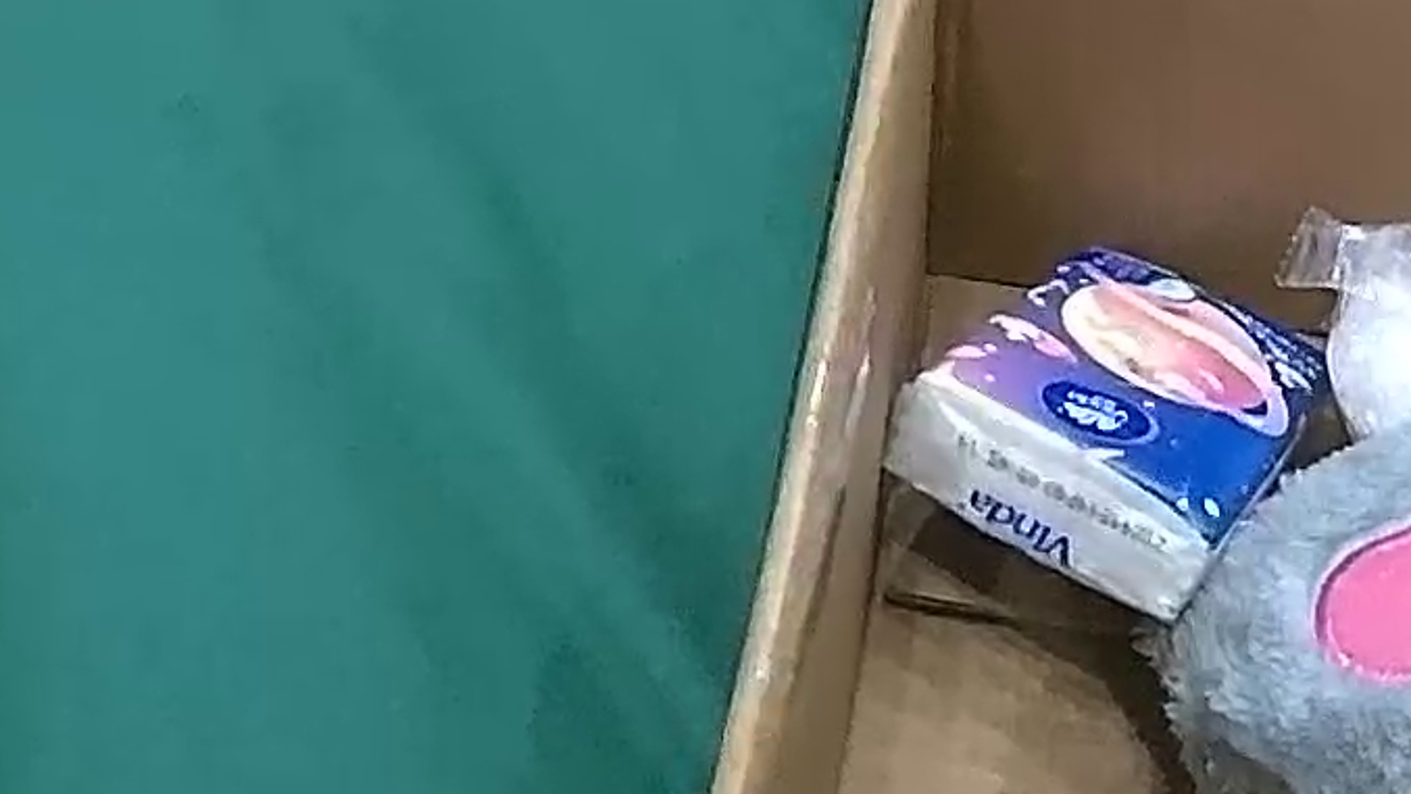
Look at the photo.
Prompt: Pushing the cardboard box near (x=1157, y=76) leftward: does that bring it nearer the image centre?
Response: yes

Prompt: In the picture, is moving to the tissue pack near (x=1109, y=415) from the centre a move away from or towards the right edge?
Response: towards

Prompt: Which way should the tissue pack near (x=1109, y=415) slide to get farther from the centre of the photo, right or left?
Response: right

